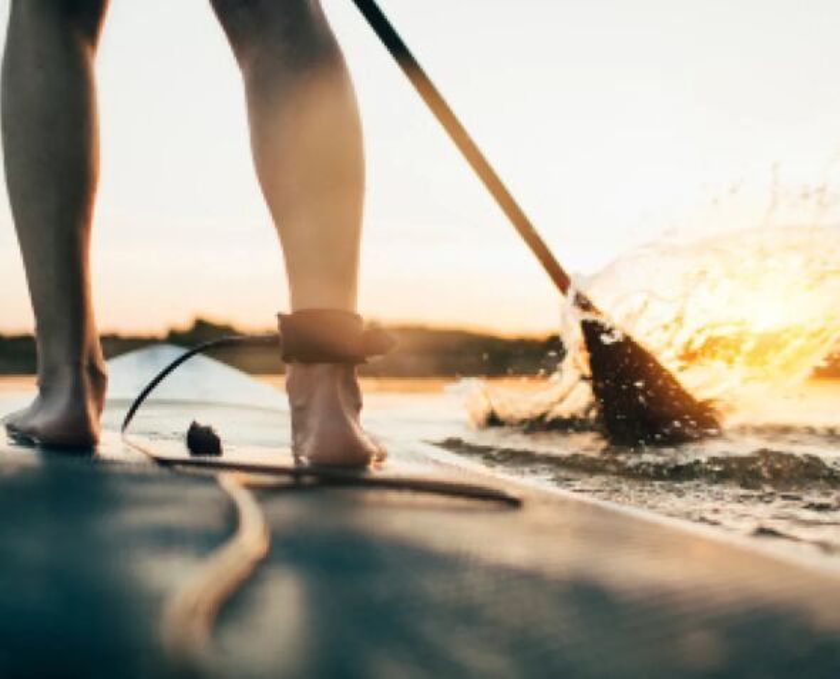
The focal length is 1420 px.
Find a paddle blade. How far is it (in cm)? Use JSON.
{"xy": [641, 392], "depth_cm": 205.6}
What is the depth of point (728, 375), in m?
2.259
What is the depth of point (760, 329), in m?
2.290
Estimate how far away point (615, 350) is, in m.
2.056
